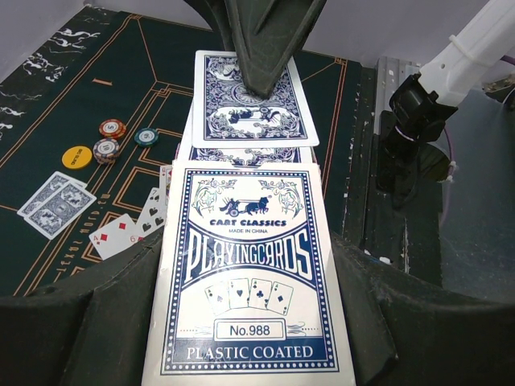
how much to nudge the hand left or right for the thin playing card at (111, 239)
About 20.4 cm to the left, I think.
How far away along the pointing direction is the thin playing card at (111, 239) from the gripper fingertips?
16.4 cm.
